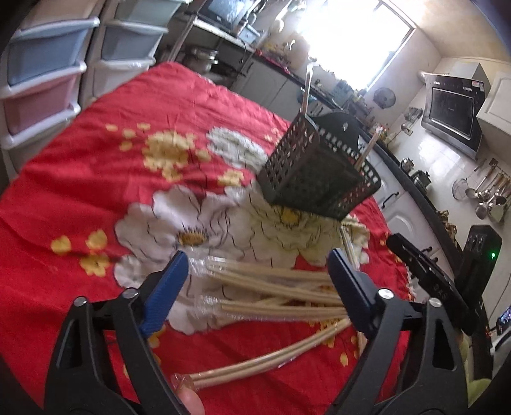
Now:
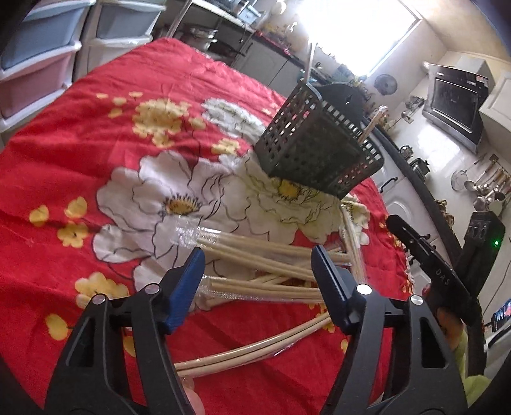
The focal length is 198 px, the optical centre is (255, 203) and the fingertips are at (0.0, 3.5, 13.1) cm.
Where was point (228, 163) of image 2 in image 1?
[233, 195]
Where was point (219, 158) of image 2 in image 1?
[225, 191]
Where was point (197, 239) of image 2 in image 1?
[208, 267]
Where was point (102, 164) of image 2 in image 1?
[118, 199]
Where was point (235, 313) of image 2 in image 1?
[242, 332]
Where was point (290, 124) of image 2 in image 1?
[290, 155]
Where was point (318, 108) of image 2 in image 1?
[316, 140]
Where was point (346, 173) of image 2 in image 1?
[345, 197]
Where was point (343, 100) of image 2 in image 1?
[340, 128]
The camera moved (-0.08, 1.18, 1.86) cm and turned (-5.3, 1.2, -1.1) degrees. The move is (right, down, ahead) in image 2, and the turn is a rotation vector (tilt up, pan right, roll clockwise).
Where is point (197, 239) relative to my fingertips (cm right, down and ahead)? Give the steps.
Same point in image 1: (208, 267)
Lens distortion: small
Without the rotation = (208, 267) rotated by (5.3, -1.2, 1.1) degrees = (204, 247)
Shift in y = 247 - 239 = 8 px, too small to triangulate
Estimated depth ~ 14.2 cm
Right of the camera ~ -4.3 cm
Down from the camera ~ 2.7 cm
Offset = (right, down, depth) - fingertips = (-4.3, 2.7, 14.2) - (0.0, 3.5, 13.1) = (-4.3, -0.8, 1.1) cm
Would the fingertips close on that exact spot? maybe
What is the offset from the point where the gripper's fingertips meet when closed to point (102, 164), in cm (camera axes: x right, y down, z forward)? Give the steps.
Same point in image 1: (118, 199)
Lens distortion: too large to triangulate
Estimated depth ~ 11.5 cm
Right of the camera ~ -11.7 cm
Down from the camera ~ -3.0 cm
Offset = (right, down, depth) - fingertips = (-11.7, -3.0, 11.5) - (0.0, 3.5, 13.1) = (-11.7, -6.5, -1.6) cm
Would the fingertips close on that exact spot? no
